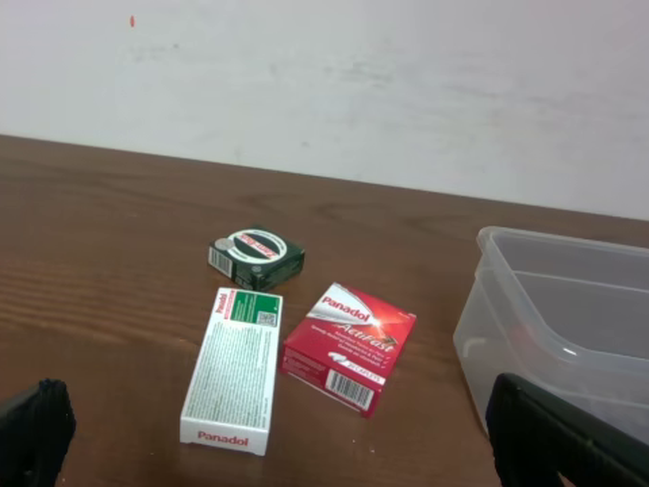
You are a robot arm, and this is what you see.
0.12 m wide hole, the white Panadol box at (x=235, y=368) pass or not
A: Yes B: No
=> A
0.03 m wide hole, the red Panadol box at (x=348, y=346) pass or not
A: No B: Yes
=> A
Which lies at a shorter distance from the camera: the red Panadol box at (x=348, y=346) or the small dark green box at (x=260, y=253)?
A: the red Panadol box B: the small dark green box
=> A
Estimate how far from the lens the white Panadol box at (x=235, y=368) is.
A: 0.151 m B: 0.277 m C: 0.508 m D: 0.932 m
=> B
